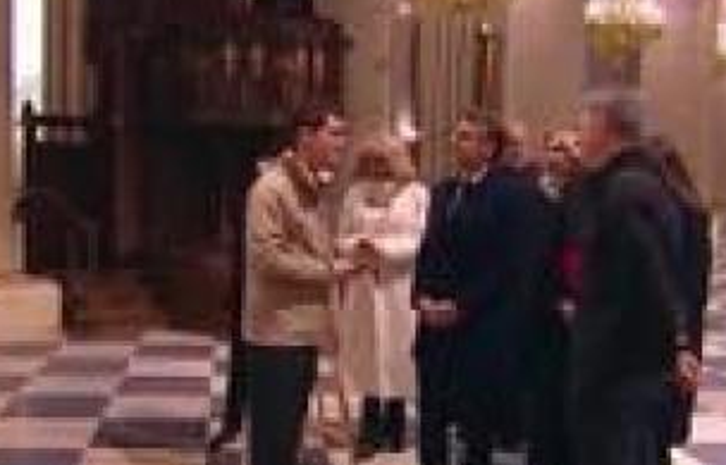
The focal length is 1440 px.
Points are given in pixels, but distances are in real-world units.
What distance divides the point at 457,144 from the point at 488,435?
1.19 m

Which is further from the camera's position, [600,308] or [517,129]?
[517,129]

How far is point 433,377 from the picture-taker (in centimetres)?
585

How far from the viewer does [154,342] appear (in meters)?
10.6

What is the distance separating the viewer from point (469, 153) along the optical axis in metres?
5.78

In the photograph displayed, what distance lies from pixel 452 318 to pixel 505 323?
0.21m

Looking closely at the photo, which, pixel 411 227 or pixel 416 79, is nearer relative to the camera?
pixel 411 227

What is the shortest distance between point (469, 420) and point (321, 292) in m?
0.92

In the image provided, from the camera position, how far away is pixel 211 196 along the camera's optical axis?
43.0ft

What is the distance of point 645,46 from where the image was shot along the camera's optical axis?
21.6 metres

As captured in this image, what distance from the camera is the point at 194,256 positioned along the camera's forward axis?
11839mm

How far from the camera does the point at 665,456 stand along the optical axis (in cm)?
438

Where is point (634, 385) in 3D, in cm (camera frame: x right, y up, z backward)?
(79, -45, -422)

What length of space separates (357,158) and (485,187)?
1.18 metres

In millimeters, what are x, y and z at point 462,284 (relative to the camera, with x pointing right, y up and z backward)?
(393, -210, -5765)

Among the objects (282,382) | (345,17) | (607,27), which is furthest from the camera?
(607,27)

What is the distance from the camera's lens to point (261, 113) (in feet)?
39.4

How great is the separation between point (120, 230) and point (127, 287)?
101 centimetres

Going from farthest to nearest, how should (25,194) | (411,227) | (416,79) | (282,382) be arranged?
(416,79) → (25,194) → (411,227) → (282,382)

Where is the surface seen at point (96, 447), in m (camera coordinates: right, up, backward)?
(-1.30, -1.05, -6.96)

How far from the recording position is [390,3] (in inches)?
620

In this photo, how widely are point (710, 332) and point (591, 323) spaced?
8.68m
